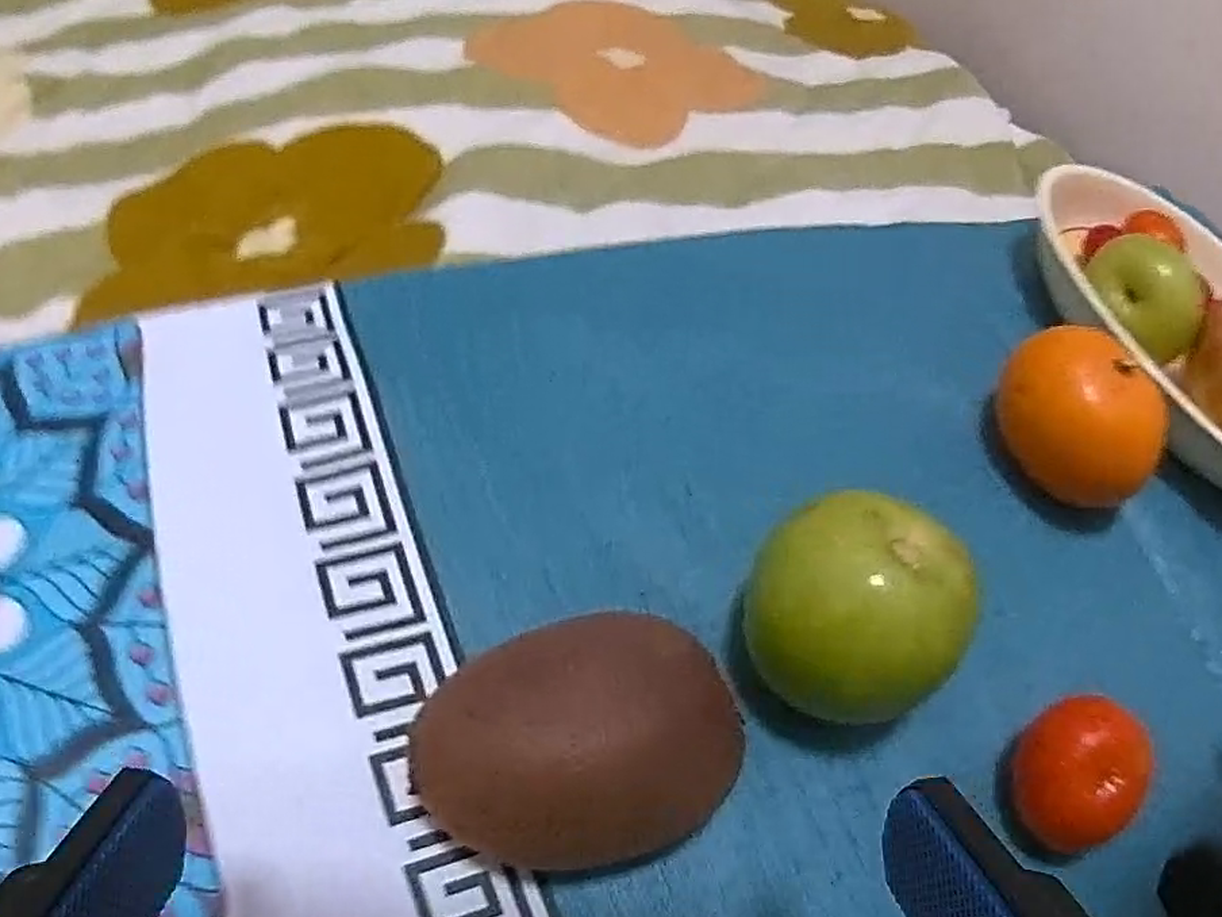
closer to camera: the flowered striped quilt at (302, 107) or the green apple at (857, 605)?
Pretty sure it's the green apple.
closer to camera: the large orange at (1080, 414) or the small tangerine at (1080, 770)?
Pretty sure it's the small tangerine.
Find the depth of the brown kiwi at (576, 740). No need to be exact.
Maybe 14 cm.
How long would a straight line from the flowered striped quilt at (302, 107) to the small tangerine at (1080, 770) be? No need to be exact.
About 68 cm, straight-line.
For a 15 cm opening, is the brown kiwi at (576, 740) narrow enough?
Yes.
